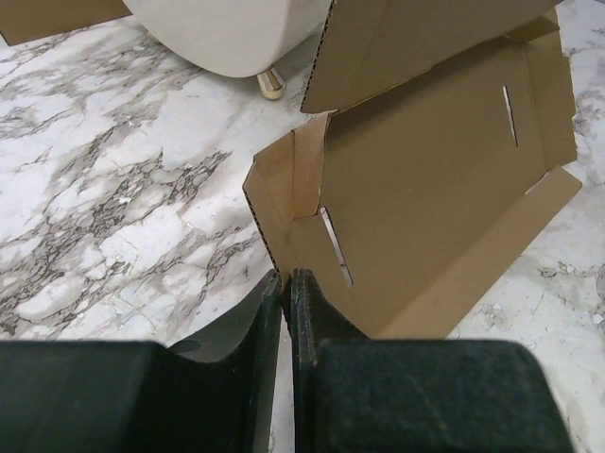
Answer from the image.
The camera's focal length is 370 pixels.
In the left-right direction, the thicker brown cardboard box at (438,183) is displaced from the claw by 4 in to the right.
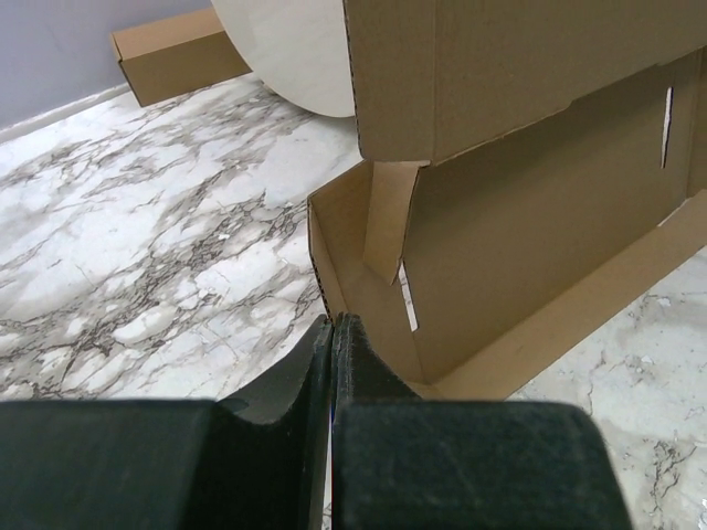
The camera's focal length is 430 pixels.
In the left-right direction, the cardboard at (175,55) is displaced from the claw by 7 in to the left.
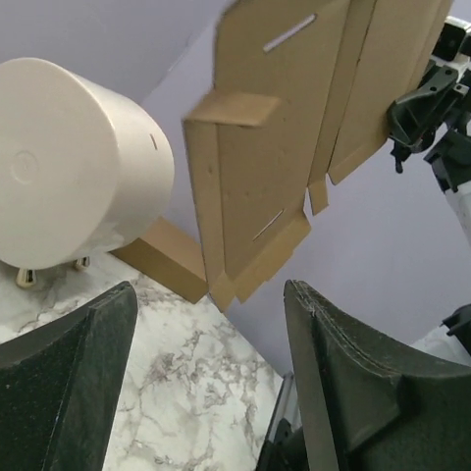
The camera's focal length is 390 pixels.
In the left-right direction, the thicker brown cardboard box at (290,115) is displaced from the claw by 2 in to the right.
